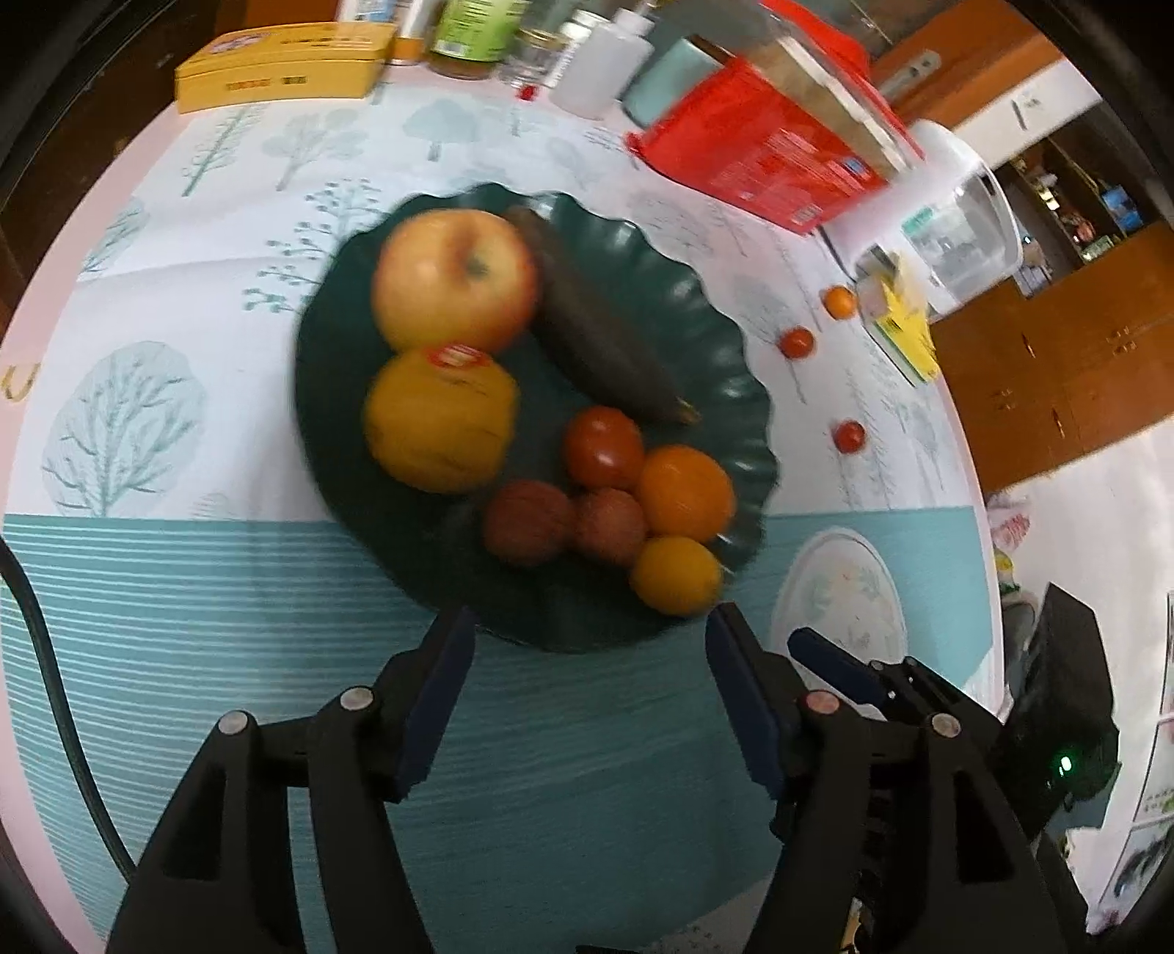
<question>I need the actual distance from the red-yellow apple at (454, 273) to the red tomato at (601, 439), not the on-screen one. Answer in centimetres.</question>
<answer>8.5</answer>
<question>Is the red tomato at (601, 439)'s width under 1.6 centimeters?</question>
<answer>No.</answer>
<question>How far does the camera sit from the red-yellow apple? Answer in centimetres.</question>
<answer>14.0</answer>
